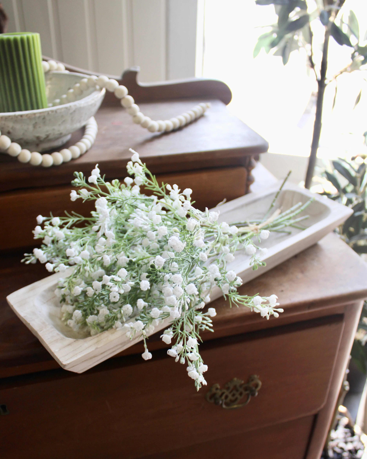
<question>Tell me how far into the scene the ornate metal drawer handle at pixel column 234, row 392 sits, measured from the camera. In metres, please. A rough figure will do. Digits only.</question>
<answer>0.94</answer>
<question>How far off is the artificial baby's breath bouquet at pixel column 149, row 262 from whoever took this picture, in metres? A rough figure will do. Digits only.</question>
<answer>0.78</answer>
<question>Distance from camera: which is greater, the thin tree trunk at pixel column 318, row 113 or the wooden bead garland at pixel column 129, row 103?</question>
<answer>thin tree trunk</answer>
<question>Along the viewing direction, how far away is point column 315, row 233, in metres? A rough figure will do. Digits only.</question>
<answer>0.94</answer>
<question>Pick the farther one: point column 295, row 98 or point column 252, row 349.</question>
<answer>point column 295, row 98</answer>
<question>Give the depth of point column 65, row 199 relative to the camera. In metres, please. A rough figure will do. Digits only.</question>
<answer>0.96</answer>
